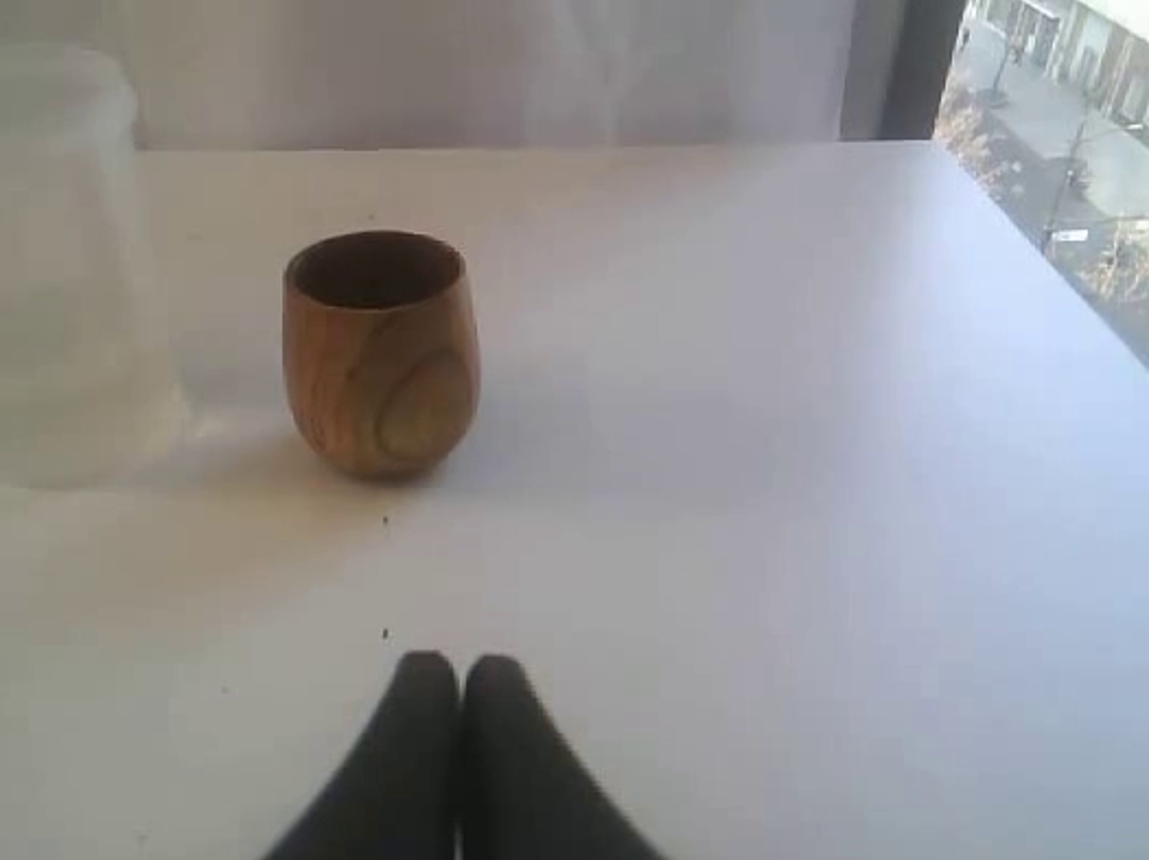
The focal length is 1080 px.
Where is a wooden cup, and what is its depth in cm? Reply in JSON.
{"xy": [379, 353], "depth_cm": 41.2}
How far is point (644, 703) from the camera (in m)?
0.359
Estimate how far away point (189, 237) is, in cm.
67.0
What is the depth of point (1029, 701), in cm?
35.6
